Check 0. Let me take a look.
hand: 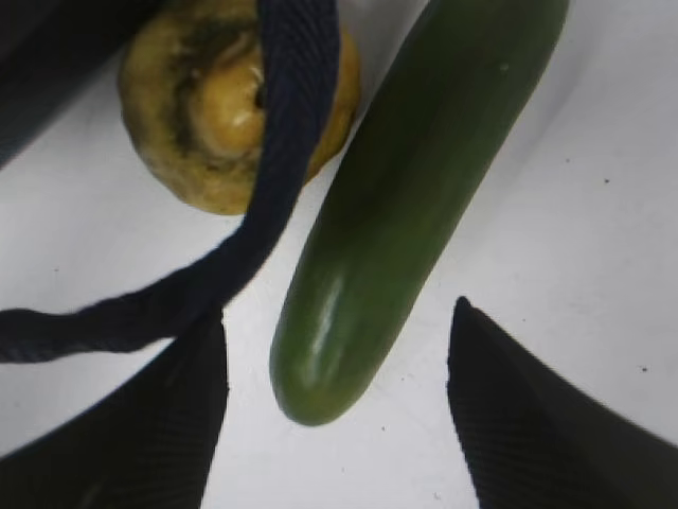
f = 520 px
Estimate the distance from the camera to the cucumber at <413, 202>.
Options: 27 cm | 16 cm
16 cm
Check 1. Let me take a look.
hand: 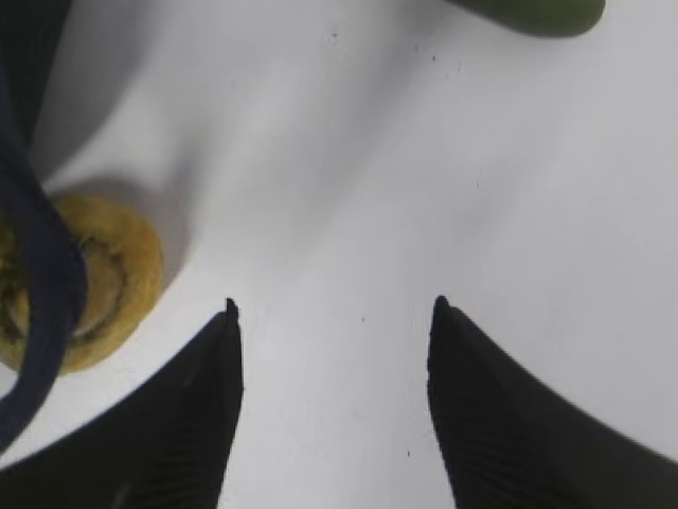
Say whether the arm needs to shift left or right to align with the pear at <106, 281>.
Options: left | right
left
